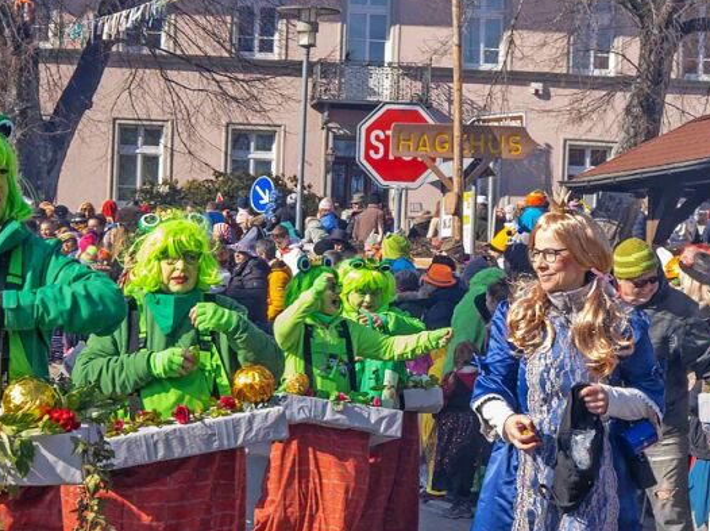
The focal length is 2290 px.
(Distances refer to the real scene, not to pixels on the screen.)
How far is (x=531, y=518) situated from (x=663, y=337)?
3.57 m

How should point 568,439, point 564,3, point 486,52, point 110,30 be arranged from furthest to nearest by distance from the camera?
point 486,52
point 564,3
point 110,30
point 568,439

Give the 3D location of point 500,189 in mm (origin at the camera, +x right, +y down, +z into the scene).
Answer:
(3291, -1714, 52439)

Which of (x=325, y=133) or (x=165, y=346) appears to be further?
(x=325, y=133)

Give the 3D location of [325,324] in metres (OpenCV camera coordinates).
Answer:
(-0.14, 0.29, 11.38)

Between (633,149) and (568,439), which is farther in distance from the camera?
(633,149)

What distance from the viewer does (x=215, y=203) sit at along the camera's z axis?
32.6 metres

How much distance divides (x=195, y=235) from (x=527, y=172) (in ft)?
144

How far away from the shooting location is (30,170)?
118 ft

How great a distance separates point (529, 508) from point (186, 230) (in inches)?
95.1

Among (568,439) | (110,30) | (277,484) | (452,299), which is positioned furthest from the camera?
(110,30)

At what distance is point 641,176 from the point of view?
87.8 ft

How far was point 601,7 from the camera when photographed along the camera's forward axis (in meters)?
46.9

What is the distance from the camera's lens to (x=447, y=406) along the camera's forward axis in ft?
51.1

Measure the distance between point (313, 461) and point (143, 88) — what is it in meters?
27.7

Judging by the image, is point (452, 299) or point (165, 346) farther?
point (452, 299)

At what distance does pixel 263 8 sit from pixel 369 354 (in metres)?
40.0

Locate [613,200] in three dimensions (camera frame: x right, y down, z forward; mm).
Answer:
(3226, -806, 28917)

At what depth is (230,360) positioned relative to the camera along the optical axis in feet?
30.4

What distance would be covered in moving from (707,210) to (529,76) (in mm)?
21018

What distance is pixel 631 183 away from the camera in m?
27.6

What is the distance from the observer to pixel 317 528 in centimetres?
1116

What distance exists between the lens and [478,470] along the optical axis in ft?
51.3
